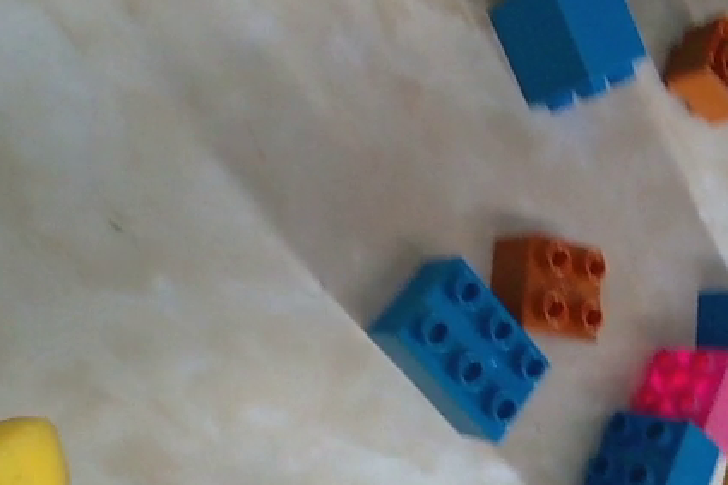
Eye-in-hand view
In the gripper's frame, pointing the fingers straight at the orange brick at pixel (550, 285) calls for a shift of 5.0 cm to the right and 4.3 cm down.
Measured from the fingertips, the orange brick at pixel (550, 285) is 13.1 cm away.
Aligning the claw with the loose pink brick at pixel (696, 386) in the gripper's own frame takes 10.6 cm to the right and 8.7 cm down.
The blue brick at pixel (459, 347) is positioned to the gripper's right.
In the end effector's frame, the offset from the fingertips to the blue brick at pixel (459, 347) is 1.9 cm to the right, 4.9 cm down and 8.9 cm forward.
